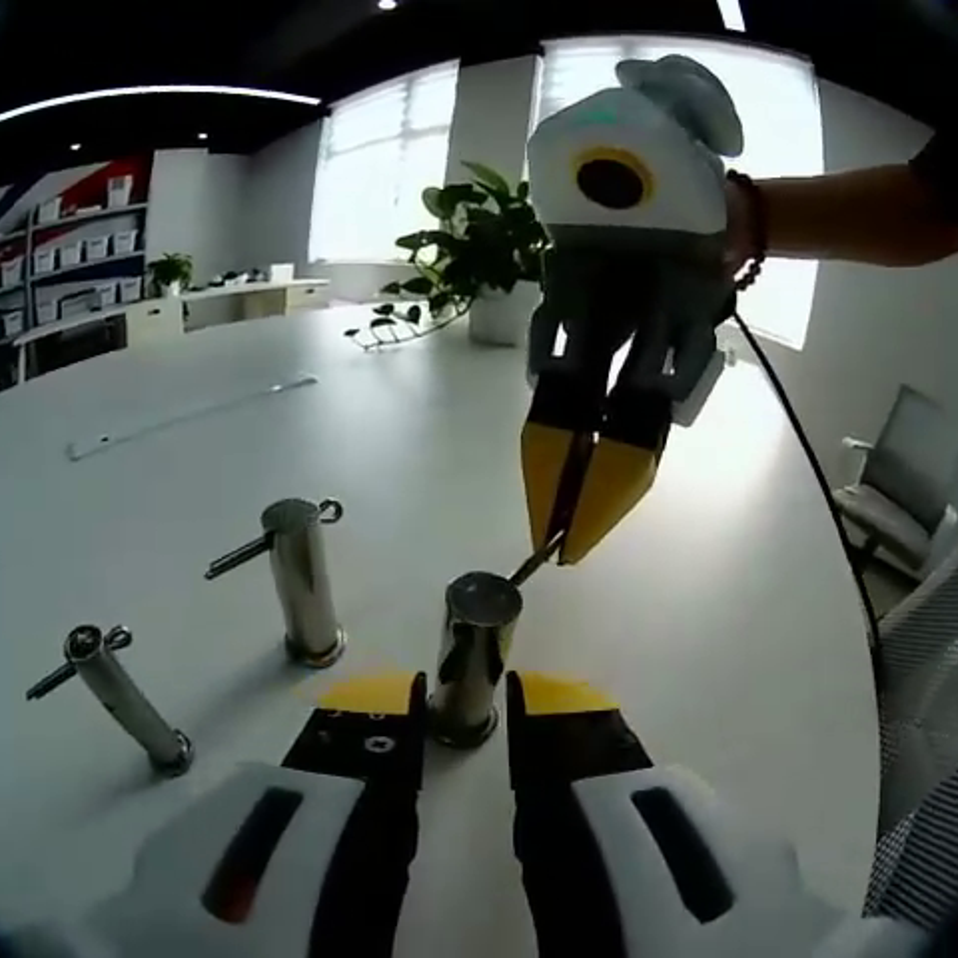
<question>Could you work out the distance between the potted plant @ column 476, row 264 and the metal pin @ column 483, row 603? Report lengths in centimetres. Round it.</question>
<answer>67 cm</answer>
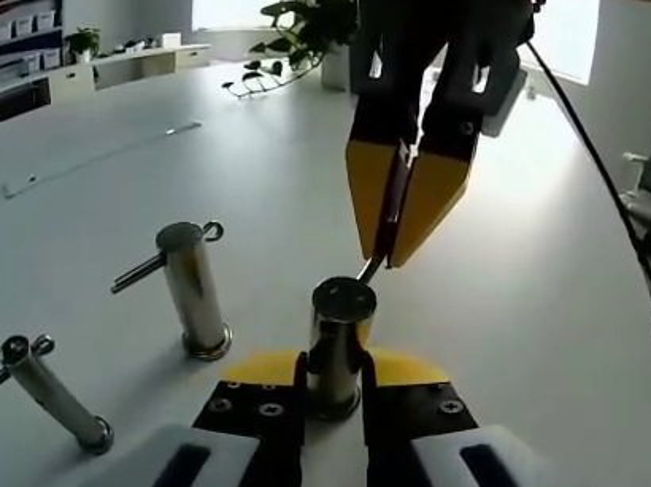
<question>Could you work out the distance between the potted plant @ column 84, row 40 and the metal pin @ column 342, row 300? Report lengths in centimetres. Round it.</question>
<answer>348 cm</answer>
